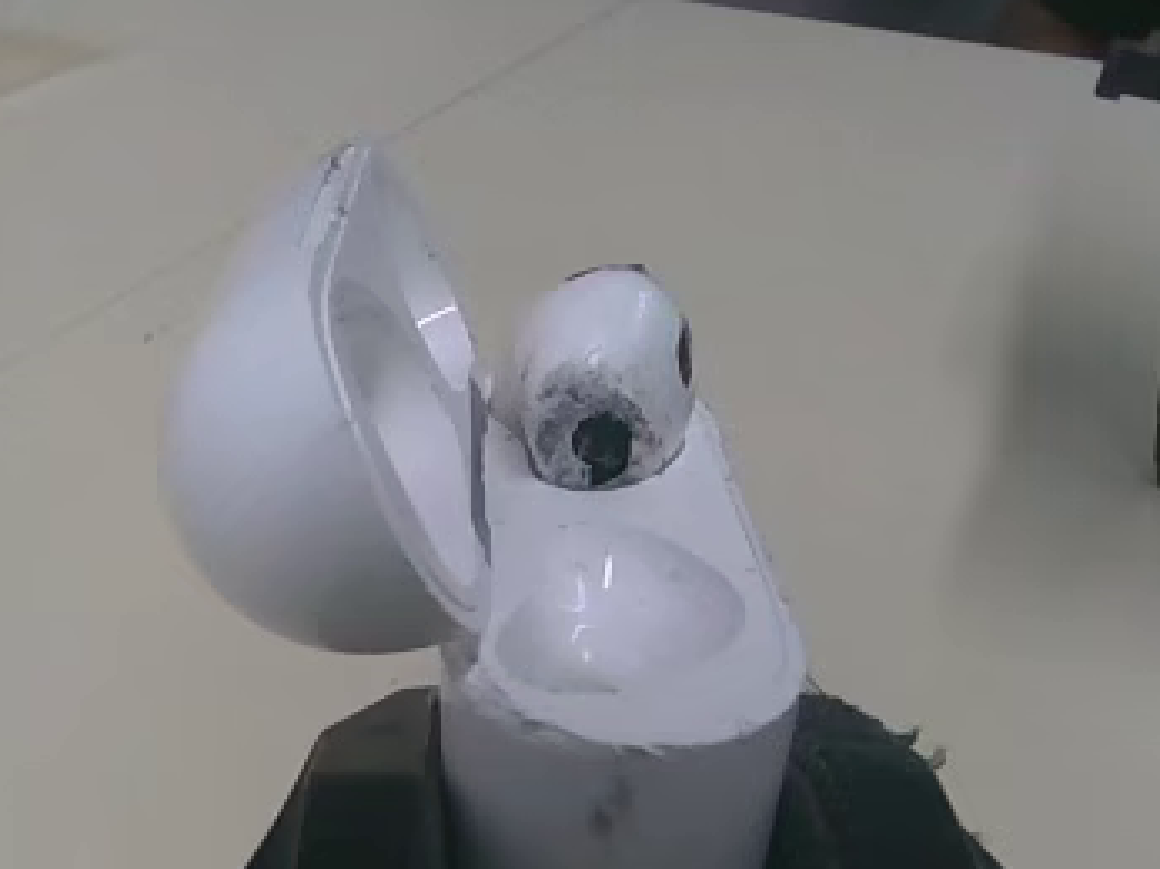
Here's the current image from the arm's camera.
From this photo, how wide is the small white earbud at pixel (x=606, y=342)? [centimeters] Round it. About 1 cm.
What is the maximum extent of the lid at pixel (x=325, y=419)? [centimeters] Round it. About 3 cm.
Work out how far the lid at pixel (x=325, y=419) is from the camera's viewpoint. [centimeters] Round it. About 7 cm.
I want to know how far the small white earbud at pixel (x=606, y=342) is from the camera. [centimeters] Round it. About 8 cm.
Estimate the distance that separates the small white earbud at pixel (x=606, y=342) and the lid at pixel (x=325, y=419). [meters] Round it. About 0.02 m.
